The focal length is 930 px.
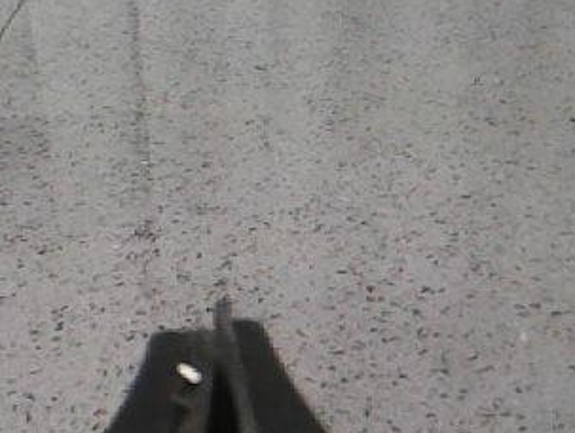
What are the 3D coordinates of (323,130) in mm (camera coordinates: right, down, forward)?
(13, -32, 348)

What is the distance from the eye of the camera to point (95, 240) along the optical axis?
284mm

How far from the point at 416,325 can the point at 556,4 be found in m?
0.265

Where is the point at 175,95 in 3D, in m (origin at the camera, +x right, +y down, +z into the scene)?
(-0.045, -0.049, 0.372)

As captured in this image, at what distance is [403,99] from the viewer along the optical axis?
36.9 centimetres

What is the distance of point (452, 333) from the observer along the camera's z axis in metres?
0.250

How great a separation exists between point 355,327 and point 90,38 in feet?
0.779

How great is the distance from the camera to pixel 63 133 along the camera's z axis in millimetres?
344

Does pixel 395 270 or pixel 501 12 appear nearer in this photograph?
pixel 395 270

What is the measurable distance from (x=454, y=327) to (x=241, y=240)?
69 mm

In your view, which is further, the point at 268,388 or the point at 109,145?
the point at 109,145

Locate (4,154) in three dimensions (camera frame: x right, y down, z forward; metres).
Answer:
(-0.102, -0.022, 0.329)

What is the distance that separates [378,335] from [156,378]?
6.10 inches

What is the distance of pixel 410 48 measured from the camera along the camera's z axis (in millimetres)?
415

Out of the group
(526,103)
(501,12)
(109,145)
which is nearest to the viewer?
(109,145)

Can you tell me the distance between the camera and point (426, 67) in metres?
0.396

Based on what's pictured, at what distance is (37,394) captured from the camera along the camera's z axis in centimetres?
22.7

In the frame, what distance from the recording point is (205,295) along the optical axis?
10.27 inches

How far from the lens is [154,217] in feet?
0.966

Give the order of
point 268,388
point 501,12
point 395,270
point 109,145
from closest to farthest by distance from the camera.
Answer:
point 268,388 → point 395,270 → point 109,145 → point 501,12

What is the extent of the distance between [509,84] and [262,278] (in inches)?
6.43

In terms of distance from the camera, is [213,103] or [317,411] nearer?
[317,411]
